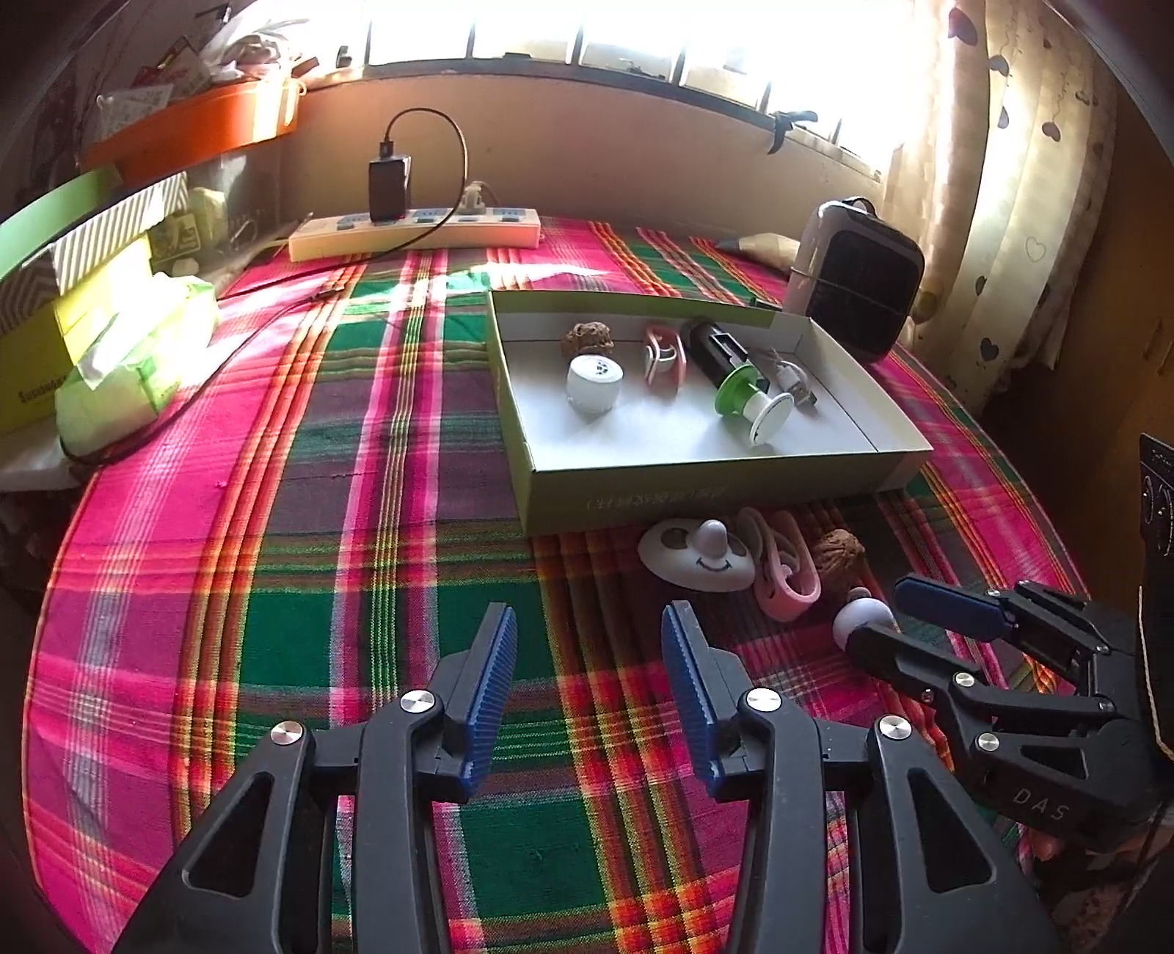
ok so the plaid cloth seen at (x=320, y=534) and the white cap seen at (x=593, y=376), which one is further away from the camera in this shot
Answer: the white cap
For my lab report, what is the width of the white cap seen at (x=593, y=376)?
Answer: 26 mm
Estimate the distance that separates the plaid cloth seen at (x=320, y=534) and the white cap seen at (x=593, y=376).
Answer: 144 mm
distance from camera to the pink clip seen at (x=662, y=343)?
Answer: 263 mm
